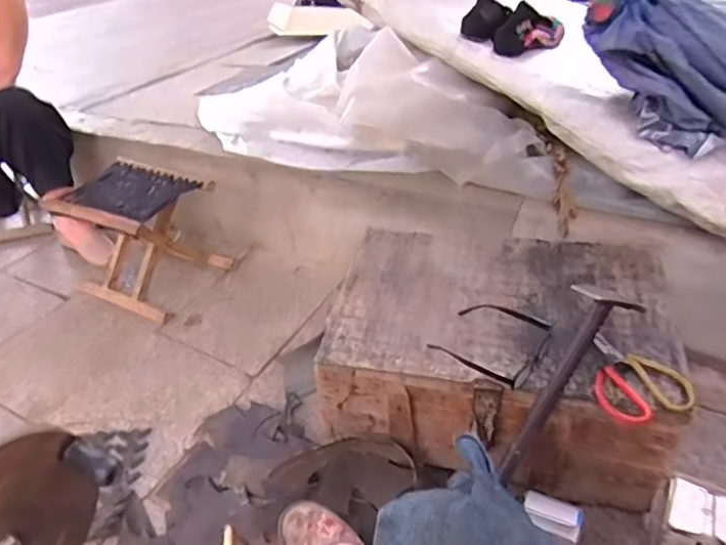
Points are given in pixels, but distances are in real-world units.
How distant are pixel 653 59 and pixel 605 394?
47.6 cm

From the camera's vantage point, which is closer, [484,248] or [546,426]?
[546,426]

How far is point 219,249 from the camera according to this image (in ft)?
5.266

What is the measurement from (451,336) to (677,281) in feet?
1.560

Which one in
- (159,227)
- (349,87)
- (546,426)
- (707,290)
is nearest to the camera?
(546,426)

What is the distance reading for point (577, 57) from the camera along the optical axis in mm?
1145

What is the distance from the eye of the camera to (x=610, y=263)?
3.335 feet

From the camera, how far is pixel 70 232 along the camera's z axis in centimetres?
161.7

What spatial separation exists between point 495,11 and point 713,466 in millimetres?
878

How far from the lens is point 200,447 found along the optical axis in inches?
41.77

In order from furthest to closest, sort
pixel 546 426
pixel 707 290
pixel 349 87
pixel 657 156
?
1. pixel 349 87
2. pixel 707 290
3. pixel 657 156
4. pixel 546 426

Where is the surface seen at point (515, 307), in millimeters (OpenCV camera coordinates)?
(246, 57, 982)

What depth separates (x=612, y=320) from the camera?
91.6cm

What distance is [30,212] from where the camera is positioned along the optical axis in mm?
1770

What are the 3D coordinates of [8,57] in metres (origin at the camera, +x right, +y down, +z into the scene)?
(-0.865, -0.524, 1.395)

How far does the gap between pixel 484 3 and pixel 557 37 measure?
16.4 cm

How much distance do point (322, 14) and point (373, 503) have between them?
2.181m

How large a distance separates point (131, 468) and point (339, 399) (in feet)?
1.345

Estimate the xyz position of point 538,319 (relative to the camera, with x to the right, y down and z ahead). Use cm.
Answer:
(26.5, 7.1, 92.3)

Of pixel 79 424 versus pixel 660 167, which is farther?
pixel 79 424

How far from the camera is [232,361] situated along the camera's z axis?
1257 millimetres

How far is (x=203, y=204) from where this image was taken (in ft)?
5.781

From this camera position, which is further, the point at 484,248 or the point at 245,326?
the point at 245,326
